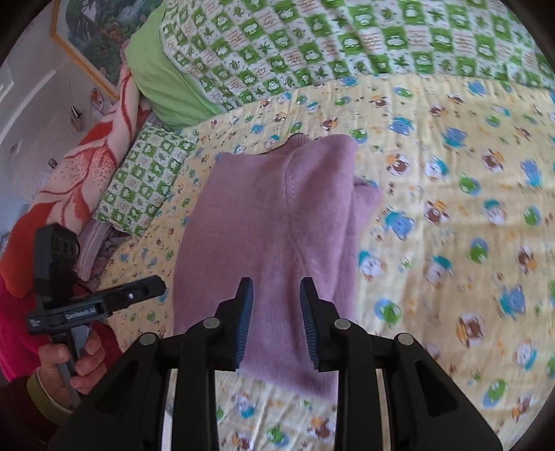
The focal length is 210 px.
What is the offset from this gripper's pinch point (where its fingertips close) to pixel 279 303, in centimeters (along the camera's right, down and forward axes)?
(0.2, 2.3, 3.6)

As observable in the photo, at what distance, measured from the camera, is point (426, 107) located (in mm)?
207

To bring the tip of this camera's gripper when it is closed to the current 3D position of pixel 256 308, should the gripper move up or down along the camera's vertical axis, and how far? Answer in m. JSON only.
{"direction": "down", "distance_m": 0.031}

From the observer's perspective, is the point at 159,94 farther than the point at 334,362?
Yes

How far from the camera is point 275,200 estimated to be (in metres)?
0.219

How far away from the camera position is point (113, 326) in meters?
0.406

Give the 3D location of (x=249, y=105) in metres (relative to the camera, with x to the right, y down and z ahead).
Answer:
(-0.060, -0.286, 0.432)

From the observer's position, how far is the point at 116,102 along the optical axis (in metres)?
0.492

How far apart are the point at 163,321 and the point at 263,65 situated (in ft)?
1.717

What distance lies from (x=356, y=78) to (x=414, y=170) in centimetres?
20.2

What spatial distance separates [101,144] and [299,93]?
22.07 inches

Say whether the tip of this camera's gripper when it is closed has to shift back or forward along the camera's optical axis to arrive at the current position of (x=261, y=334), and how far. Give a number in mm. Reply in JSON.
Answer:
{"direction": "forward", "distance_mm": 30}

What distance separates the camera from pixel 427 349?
0.419ft

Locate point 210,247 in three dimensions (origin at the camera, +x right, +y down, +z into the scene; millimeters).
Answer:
(-76, 21, 240)

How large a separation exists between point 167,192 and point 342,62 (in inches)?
20.64

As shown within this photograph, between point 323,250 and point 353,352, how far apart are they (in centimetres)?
11.3

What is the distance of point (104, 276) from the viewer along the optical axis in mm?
503

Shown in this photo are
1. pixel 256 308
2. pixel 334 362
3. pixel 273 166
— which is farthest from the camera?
pixel 273 166

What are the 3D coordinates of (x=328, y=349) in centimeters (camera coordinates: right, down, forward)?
(2.0, 4.5, 6.9)

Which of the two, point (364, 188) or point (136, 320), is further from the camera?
point (136, 320)

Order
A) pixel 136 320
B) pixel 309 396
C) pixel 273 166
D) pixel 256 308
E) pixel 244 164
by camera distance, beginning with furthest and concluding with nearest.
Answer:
1. pixel 136 320
2. pixel 244 164
3. pixel 273 166
4. pixel 256 308
5. pixel 309 396

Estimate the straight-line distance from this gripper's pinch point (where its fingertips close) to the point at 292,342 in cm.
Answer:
4.8

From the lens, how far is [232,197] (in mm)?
275

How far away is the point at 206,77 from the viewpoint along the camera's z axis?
39.5 cm

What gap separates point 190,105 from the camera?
498 millimetres

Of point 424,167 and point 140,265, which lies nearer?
point 424,167

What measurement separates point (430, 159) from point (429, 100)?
0.370 ft
